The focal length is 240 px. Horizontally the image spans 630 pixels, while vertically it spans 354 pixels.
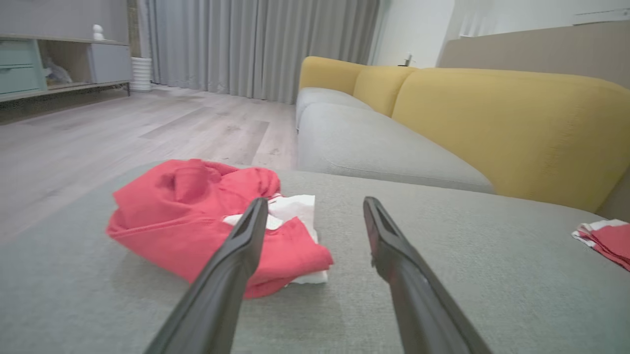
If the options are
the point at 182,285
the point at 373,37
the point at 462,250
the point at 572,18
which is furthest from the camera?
the point at 373,37

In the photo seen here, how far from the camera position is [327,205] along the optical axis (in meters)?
0.341

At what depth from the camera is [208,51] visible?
3.158m

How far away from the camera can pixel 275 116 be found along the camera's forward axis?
2609mm

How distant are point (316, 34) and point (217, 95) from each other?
5.130 feet

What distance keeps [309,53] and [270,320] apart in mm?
3692

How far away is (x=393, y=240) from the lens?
8.2 cm

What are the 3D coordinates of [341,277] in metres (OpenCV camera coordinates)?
(0.025, 0.086, 0.229)

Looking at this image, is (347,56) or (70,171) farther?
(347,56)

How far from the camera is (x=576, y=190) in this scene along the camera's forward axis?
648mm

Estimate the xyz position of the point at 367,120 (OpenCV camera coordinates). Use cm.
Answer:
(24.5, -32.1, 114.1)

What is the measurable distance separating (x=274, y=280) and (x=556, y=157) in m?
0.825

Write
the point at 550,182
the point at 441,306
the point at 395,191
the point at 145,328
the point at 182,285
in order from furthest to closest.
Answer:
the point at 550,182, the point at 395,191, the point at 182,285, the point at 145,328, the point at 441,306

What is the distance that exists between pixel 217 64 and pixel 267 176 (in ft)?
11.878

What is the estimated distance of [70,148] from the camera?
3.853 ft

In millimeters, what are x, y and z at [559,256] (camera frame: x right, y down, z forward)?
(332, 93, 312)

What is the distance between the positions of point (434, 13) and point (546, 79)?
1534 mm

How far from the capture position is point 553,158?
629 mm

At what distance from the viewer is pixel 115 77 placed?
82.83 inches

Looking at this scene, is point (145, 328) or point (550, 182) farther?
point (550, 182)

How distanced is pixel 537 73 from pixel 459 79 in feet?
1.081

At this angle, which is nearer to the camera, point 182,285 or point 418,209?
point 182,285

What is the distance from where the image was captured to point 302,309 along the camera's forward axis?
0.648 feet
